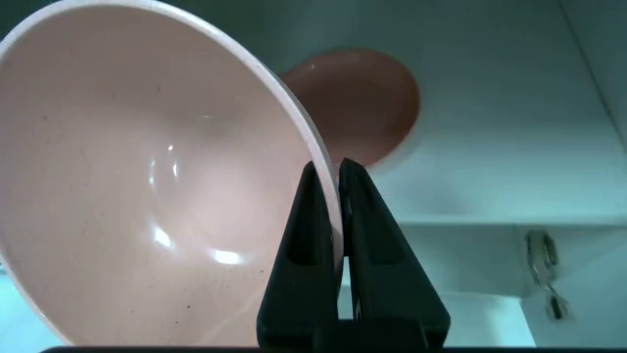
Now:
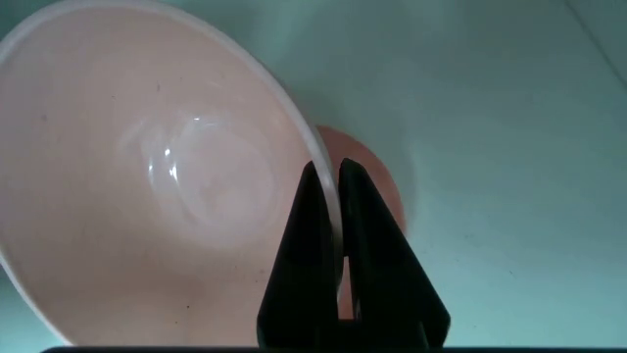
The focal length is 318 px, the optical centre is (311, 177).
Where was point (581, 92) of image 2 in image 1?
[534, 32]
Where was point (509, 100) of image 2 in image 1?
[490, 37]
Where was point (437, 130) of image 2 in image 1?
[442, 56]
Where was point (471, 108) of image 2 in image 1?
[465, 42]
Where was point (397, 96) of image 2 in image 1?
[418, 36]
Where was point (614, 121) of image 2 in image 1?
[551, 49]
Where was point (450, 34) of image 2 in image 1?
out of view
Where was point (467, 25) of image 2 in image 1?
out of view
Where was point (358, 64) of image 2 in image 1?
[393, 16]
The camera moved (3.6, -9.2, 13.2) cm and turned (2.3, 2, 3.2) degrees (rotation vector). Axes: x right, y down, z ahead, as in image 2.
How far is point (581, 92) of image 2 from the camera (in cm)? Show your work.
Same point in image 1: (534, 32)
Lens distortion: too large to triangulate
Depth by eye: about 19.4 cm
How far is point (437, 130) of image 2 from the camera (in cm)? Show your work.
Same point in image 1: (442, 56)
Lens distortion: small
With the camera's turn undone = (442, 56) rotated by (-2.3, -2, -3.2) degrees = (421, 65)
Shift in y = 65 - 130 = -65 px
Pixels from centre = 65 - 177 = -112 px
Depth = (focal length * move down - pixels from centre * move ahead) / shift = (318 * (-9.2) - (-112) * 13.2) / (-65) = (-2925.6 - (-1478.4)) / (-65) = -1447.2 / (-65) = 22.3 cm
